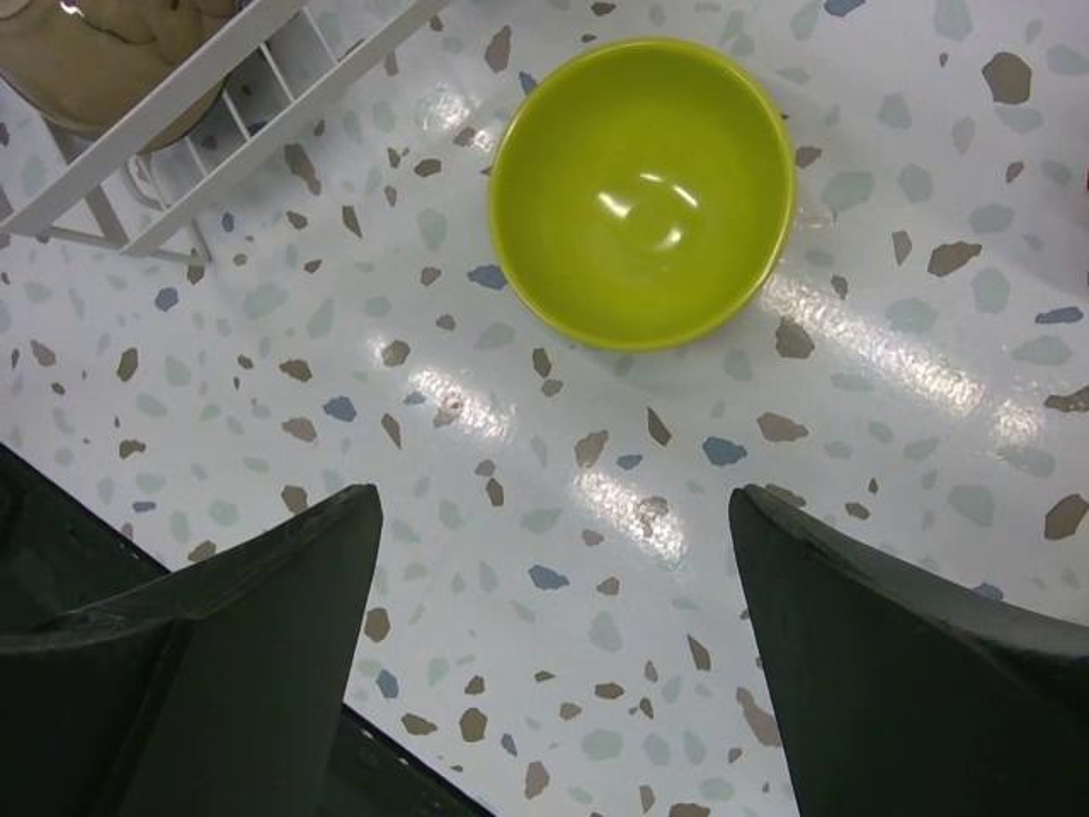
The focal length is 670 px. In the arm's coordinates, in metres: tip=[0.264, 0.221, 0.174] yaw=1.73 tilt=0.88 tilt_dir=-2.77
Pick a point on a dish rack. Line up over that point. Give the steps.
Dish rack: at (108, 169)
Going straight down, the gripper lands at: (645, 450)
Error right in the image ~ -0.186 m
Error up in the image ~ 0.109 m
Image right, in the arm's axes = (cos(yaw), sin(yaw)) = (cos(1.73), sin(1.73)) = (-0.159, 0.987)
Image up, in the arm's axes = (-sin(yaw), cos(yaw)) = (-0.987, -0.159)
Move = error right * image right + error up * image up = -0.186 * (-0.159, 0.987) + 0.109 * (-0.987, -0.159) = (-0.078, -0.201) m
New position = tip + move = (0.264, 0.221) + (-0.078, -0.201) = (0.186, 0.020) m
Length of the move = sqrt((-0.078)**2 + (-0.201)**2) = 0.216 m
Lined up before moving (within 0.02 m)? 0.216 >= 0.02, so no
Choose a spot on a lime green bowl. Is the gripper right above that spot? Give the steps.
Lime green bowl: at (640, 191)
Going straight down, the gripper lands at: (645, 450)
Error right in the image ~ 0.001 m
Error up in the image ~ 0.108 m
Image right, in the arm's axes = (cos(yaw), sin(yaw)) = (cos(1.73), sin(1.73)) = (-0.159, 0.987)
Image up, in the arm's axes = (-sin(yaw), cos(yaw)) = (-0.987, -0.159)
Move = error right * image right + error up * image up = 0.001 * (-0.159, 0.987) + 0.108 * (-0.987, -0.159) = (-0.107, -0.016) m
New position = tip + move = (0.264, 0.221) + (-0.107, -0.016) = (0.157, 0.205) m
Length of the move = sqrt((-0.107)**2 + (-0.016)**2) = 0.108 m
Lined up (within 0.02 m)? 0.108 >= 0.02, so no
